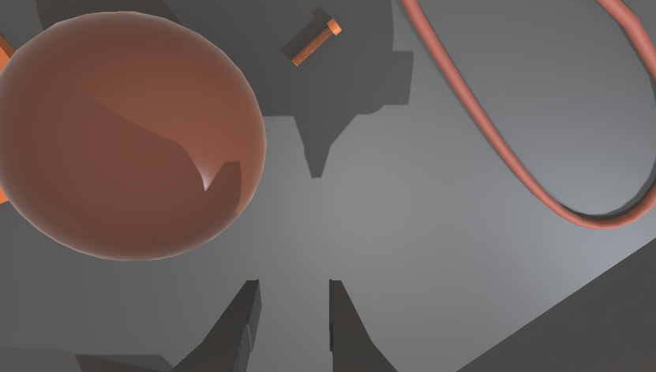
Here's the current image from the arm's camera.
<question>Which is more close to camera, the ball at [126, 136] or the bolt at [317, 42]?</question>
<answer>ball</answer>
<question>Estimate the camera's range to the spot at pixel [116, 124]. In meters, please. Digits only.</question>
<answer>0.069</answer>
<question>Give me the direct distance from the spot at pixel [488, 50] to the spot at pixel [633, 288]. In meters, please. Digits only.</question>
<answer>1.618</answer>
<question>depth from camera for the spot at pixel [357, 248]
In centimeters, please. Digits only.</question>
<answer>16.6</answer>
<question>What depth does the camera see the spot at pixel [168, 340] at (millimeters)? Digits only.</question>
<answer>193</answer>
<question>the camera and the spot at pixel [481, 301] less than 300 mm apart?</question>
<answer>Yes</answer>
